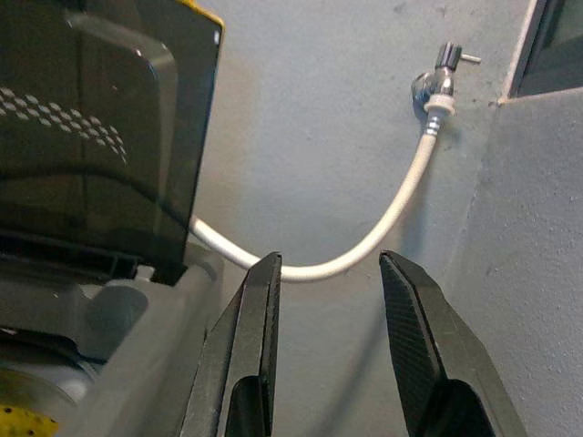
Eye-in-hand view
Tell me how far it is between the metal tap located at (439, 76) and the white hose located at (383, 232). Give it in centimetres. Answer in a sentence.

Going straight from the metal tap located at (439, 76) to the white hose located at (383, 232) covers 18.4 centimetres.

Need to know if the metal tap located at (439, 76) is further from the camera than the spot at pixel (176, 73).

yes

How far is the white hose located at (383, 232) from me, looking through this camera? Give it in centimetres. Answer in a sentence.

The white hose located at (383, 232) lies at roughly 39.1 centimetres from the camera.

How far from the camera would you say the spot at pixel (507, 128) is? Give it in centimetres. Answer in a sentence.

The distance from the camera to the spot at pixel (507, 128) is 43.1 centimetres.

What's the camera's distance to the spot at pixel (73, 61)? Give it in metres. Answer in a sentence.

The estimated depth of the spot at pixel (73, 61) from the camera is 0.307 metres.

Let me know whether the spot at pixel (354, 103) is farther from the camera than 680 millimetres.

no

